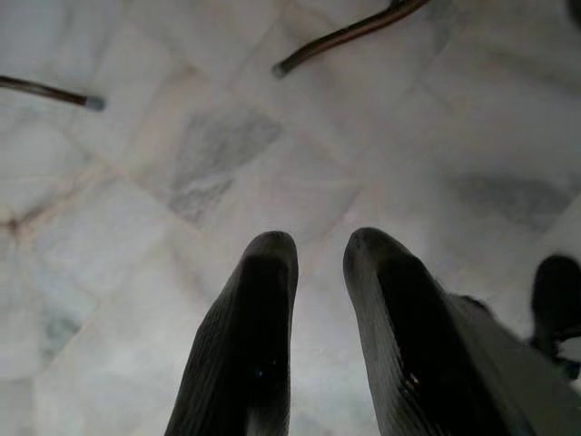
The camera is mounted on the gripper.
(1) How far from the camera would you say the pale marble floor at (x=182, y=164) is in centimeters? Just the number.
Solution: 71.7
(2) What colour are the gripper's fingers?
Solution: Black or very dark grey
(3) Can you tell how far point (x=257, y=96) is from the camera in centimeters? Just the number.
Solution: 69.7
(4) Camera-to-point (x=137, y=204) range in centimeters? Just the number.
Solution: 73.5
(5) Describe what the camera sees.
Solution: The camera looks down at a pale marble floor with grey and brownish patches. Two dark gripper fingers reach in from the bottom, and two thin brown legs or rods with pale tips come in near the top. A dark, blurry object is partly visible at the right edge.
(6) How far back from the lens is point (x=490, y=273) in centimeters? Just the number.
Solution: 60.7
